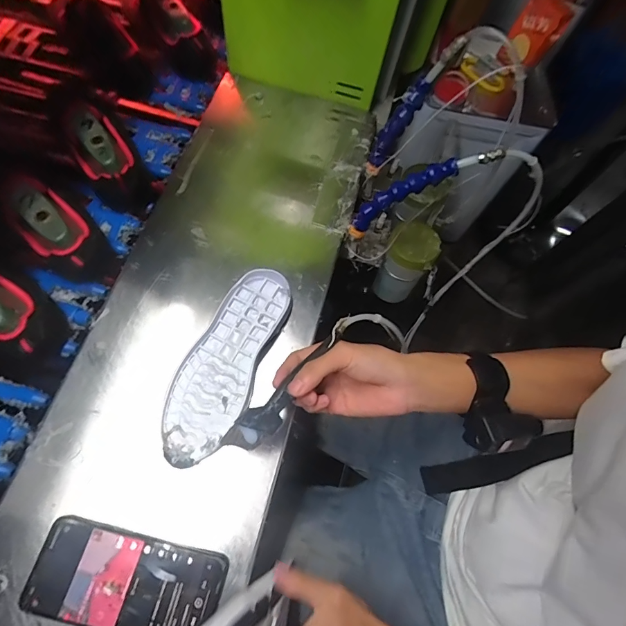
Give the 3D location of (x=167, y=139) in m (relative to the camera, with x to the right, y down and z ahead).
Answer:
(-0.224, -0.267, 0.593)

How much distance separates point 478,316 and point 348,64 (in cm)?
96.4

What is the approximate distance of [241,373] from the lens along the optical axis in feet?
1.37

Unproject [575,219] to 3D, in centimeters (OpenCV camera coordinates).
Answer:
(108.8, -39.0, 160.2)

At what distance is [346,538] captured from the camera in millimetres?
497

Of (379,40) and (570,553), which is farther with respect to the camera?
(379,40)

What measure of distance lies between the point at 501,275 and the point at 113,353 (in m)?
1.21

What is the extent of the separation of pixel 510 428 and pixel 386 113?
1.622ft

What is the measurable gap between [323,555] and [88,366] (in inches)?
14.14

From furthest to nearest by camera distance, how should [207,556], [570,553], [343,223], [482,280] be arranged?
[482,280] → [343,223] → [207,556] → [570,553]

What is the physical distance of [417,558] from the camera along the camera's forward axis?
1.506ft

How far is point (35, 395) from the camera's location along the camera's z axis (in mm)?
429

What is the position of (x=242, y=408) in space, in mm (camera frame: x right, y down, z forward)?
(-74, 100, 404)

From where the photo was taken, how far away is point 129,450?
15.18 inches

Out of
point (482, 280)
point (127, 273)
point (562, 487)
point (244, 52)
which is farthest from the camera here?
point (482, 280)

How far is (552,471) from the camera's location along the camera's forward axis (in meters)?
0.41

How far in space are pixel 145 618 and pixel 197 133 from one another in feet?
1.81

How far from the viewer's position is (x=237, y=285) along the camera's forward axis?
0.44m

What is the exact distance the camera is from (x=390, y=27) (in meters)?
0.45

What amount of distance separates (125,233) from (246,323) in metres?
0.23

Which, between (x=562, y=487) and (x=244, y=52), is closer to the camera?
(x=562, y=487)

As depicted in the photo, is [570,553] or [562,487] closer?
[570,553]

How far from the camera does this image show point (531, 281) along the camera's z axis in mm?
1292
